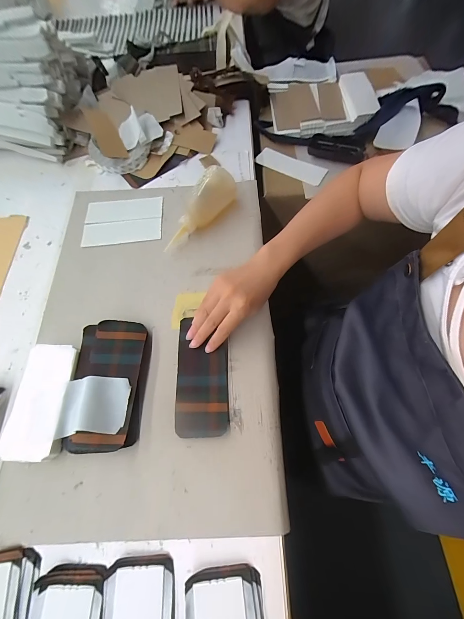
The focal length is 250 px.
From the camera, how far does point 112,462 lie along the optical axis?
0.323 m

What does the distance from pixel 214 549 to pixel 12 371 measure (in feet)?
1.225

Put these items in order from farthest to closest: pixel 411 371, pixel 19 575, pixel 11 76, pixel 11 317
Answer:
1. pixel 11 76
2. pixel 11 317
3. pixel 19 575
4. pixel 411 371

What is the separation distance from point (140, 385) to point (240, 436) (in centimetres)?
15.4

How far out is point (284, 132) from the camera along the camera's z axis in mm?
552

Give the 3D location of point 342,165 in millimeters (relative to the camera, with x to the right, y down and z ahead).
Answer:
(229, -299, 516)

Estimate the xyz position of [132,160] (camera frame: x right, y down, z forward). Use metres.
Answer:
(-0.203, -0.306, 0.509)

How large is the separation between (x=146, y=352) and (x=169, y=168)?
15.34 inches

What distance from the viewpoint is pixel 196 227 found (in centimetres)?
43.9

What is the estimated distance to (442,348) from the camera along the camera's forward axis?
0.224 metres

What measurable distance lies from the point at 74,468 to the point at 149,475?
0.101 meters

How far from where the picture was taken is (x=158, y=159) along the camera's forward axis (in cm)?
52.8

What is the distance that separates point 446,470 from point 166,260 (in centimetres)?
42.8

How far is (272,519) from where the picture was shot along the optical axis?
0.950ft

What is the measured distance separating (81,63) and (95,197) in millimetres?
400

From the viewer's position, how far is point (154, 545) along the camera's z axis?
28.8 cm

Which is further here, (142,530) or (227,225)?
(227,225)

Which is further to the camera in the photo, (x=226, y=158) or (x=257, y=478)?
(x=226, y=158)

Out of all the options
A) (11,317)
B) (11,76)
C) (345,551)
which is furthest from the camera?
(345,551)

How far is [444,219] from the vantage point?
0.240m

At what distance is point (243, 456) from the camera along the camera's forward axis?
0.316 metres

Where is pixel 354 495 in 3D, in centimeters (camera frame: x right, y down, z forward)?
(20.3, 30.9, 41.3)

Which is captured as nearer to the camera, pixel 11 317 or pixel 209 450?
pixel 209 450
